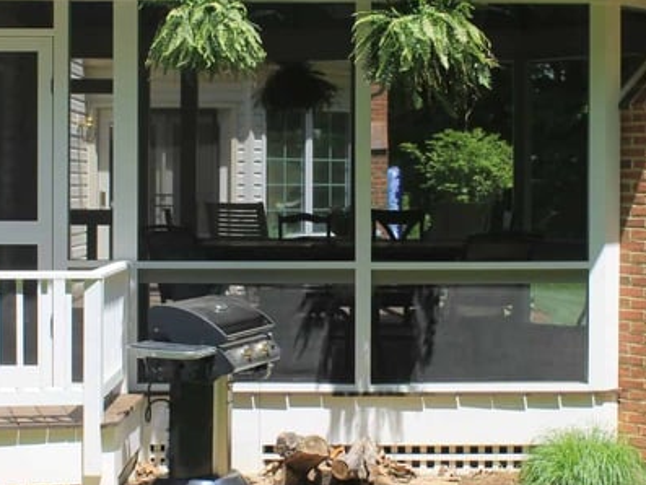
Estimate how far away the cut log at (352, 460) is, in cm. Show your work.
Edges: (331, 461), (377, 461)
True size: about 26.2 cm
Apparent size = 377 - 331 = 46 px
Focal length: about 1210 px
Depth = focal length * true size / apparent size = 1210 * 26.2 / 46 = 689.2 cm
